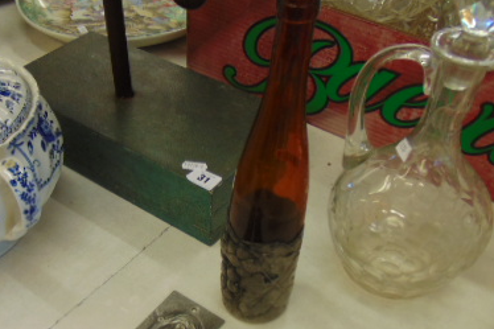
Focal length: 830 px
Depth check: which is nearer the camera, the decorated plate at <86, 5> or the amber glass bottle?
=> The amber glass bottle.
